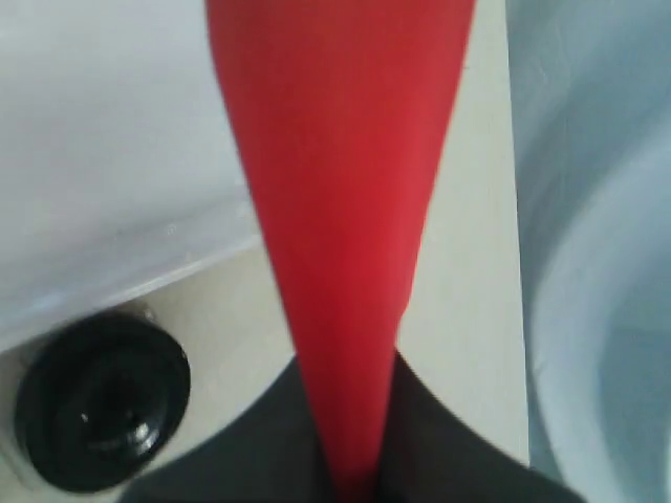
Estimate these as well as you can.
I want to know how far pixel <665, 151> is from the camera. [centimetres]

82.4 centimetres.

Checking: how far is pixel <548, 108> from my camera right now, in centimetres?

90.7 centimetres.

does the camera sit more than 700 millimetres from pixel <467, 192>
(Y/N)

N.

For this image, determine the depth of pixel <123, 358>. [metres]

0.208 metres.

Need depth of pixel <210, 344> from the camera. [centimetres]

26.4 centimetres.

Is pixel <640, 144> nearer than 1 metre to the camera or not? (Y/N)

Y.

